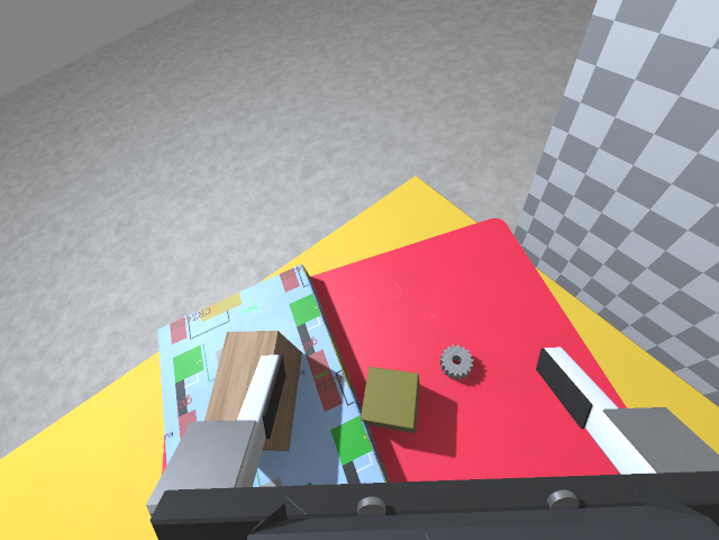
- range to the point at (284, 169): 1857 mm
- range to the cube at (391, 399): 257 mm
- range to the block at (240, 375): 243 mm
- range to the book at (320, 392): 284 mm
- range to the gear at (458, 357): 292 mm
- range to the point at (78, 385): 1399 mm
